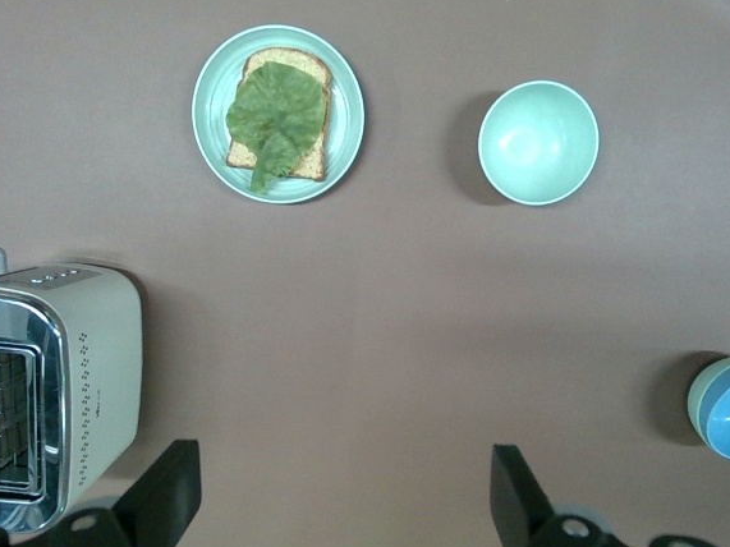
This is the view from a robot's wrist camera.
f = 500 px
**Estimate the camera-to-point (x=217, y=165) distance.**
about 59.2 centimeters

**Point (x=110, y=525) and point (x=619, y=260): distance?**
about 64.3 centimeters

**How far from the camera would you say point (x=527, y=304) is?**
about 63.0 centimeters

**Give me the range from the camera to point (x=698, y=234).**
about 61.3 centimeters

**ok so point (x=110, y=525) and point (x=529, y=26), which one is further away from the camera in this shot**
point (x=529, y=26)

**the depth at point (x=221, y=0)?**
about 58.3 centimeters

